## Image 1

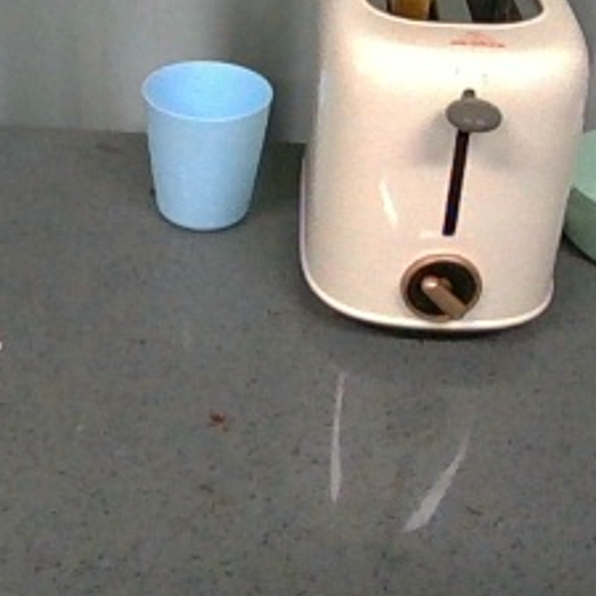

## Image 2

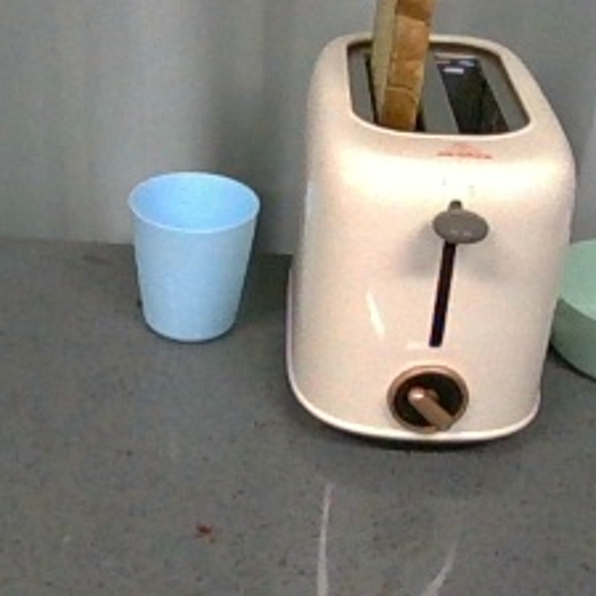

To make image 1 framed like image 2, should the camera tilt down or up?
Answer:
up
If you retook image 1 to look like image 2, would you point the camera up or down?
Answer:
up
